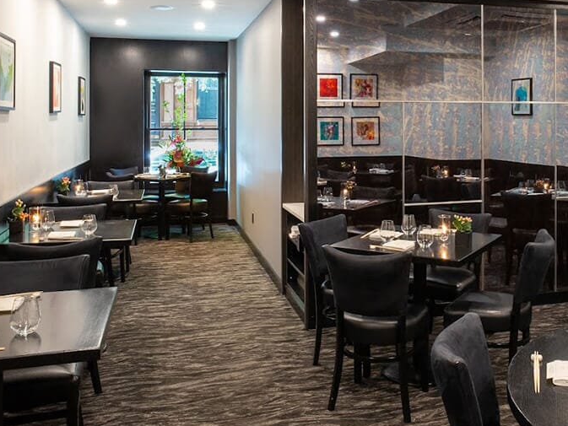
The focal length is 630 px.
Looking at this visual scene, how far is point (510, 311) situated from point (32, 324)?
249 centimetres

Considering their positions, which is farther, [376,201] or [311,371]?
[376,201]

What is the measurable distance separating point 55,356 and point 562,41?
15.7 feet

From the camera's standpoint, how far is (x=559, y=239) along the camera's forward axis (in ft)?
17.7

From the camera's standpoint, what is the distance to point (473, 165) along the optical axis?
16.9ft

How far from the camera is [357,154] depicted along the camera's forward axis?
494cm

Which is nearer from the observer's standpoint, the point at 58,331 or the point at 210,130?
the point at 58,331

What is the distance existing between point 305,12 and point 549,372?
3.50 metres

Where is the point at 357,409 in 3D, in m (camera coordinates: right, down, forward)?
(0.41, 1.07, 3.48)

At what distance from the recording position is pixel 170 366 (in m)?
4.26

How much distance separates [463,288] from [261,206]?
3.53 m

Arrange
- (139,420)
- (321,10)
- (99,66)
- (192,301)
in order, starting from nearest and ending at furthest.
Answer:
(139,420) → (321,10) → (192,301) → (99,66)

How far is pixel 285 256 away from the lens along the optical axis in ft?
19.1

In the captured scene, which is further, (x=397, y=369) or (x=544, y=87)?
(x=544, y=87)

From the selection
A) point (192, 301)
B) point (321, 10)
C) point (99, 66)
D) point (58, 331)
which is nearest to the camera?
point (58, 331)

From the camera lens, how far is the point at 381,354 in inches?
167

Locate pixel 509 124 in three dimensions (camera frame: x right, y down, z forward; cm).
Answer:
(190, -75, 515)

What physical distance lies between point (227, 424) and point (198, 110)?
7.12m

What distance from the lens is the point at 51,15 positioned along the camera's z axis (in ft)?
20.4

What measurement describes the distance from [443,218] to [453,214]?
0.76ft

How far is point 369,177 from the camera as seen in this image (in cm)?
498

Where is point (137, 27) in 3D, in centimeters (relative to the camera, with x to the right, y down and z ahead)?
(-192, -245, 833)

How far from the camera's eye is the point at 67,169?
725 centimetres
